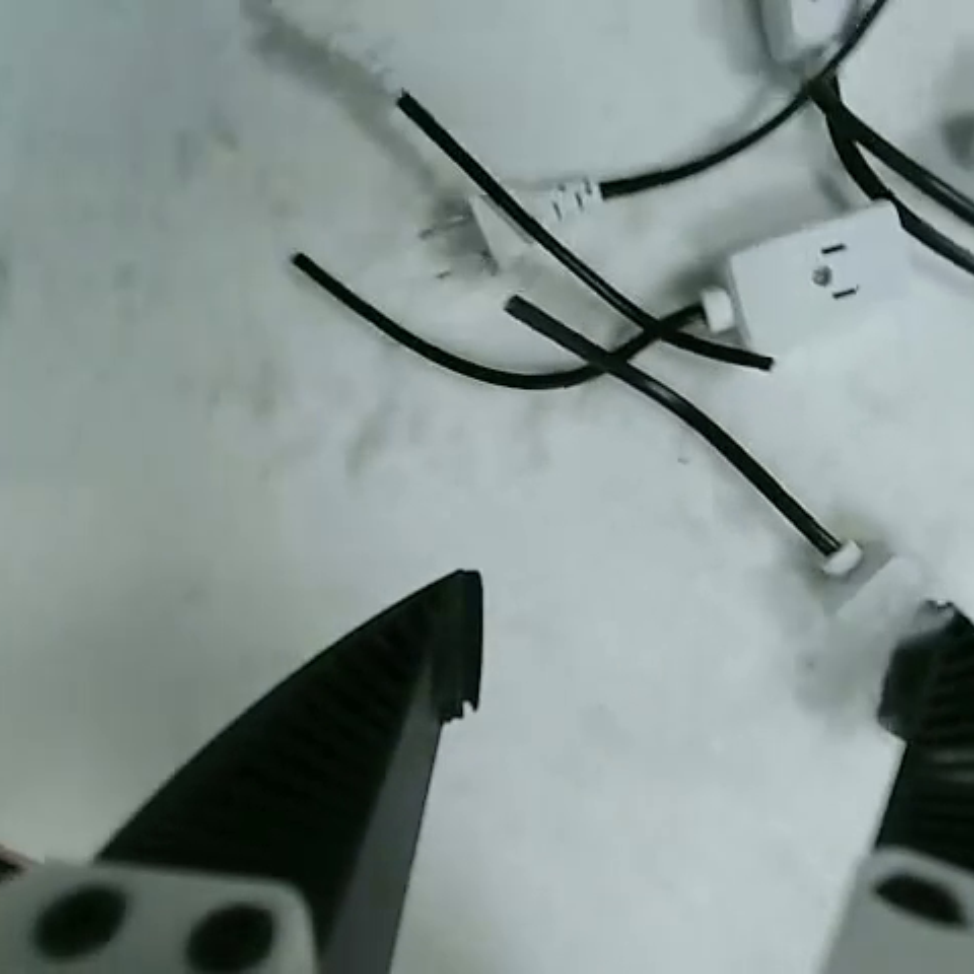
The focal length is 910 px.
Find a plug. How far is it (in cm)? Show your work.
Pixel: (796, 289)
Edge pixels: (707, 321), (908, 250)
Span in the image = √((908 − 707)² + (321 − 250)²) = 213 px
Real span ≈ 5.7 cm
Depth = focal length × real span ÷ span in the image = 910 × 5.7 ÷ 213 = 24.4 cm
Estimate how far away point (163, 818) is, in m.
0.088
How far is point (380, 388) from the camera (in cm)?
26.9
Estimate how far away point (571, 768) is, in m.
0.280
